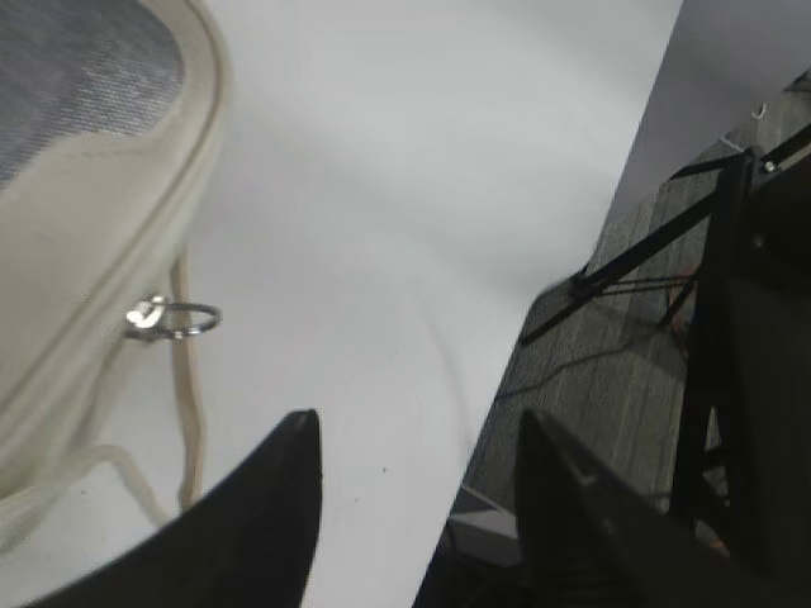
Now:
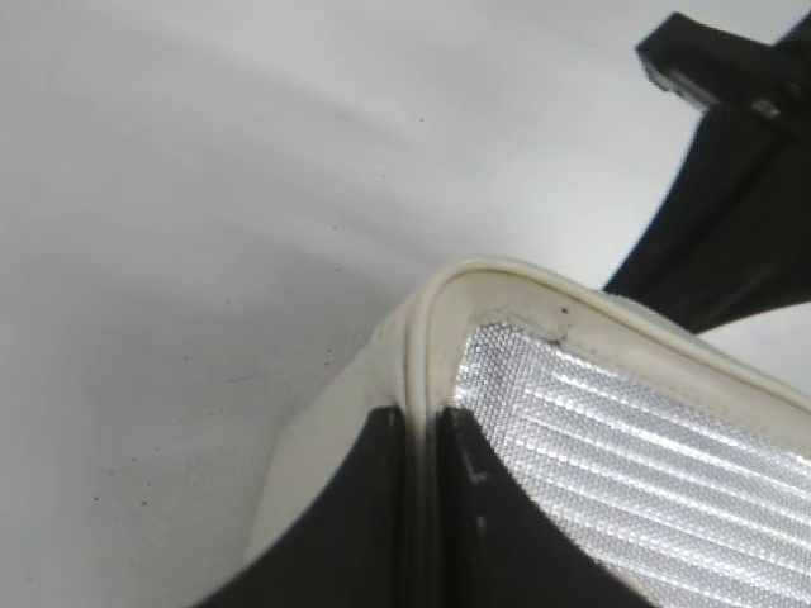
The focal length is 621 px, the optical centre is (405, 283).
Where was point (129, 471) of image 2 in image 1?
out of view
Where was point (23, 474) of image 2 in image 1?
out of view
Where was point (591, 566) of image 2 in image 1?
on the gripper
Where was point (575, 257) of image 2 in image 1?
[264, 91]
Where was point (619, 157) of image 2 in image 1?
[340, 39]
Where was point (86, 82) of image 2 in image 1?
out of view
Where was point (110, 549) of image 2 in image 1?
out of view
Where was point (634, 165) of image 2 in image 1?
[353, 49]
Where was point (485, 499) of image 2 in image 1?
on the gripper
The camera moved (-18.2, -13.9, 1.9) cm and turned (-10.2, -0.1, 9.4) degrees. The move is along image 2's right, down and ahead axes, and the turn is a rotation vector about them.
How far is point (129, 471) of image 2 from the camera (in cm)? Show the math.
Match in image 1: out of view, so can't triangulate
Depth by eye ≈ 22.1 cm
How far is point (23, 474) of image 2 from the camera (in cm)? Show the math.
Match in image 1: out of view, so can't triangulate
Depth by eye ≈ 21.2 cm
